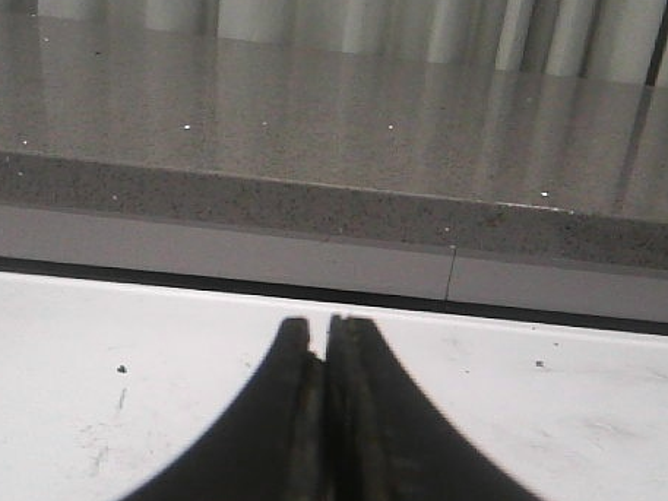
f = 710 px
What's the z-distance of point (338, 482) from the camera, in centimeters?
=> 9.4cm
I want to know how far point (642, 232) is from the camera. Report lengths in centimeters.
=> 53.4cm
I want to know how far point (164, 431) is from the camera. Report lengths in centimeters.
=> 40.6cm
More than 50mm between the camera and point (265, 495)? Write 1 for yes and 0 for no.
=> 1
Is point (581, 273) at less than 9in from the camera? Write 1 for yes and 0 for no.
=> 0
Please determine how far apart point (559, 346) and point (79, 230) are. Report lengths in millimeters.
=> 371mm
